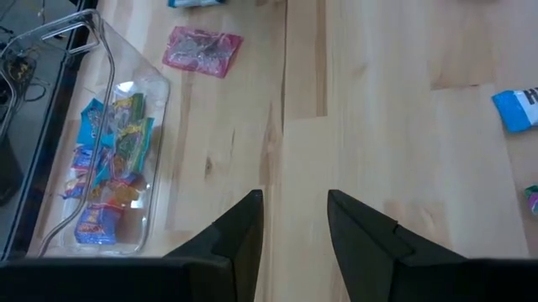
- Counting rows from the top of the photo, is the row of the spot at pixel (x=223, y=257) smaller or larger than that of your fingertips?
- Larger
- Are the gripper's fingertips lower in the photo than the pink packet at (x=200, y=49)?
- Yes
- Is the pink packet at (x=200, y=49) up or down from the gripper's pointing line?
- Up
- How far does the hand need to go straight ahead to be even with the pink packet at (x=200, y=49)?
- 0.271 m
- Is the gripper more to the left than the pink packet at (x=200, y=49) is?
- No
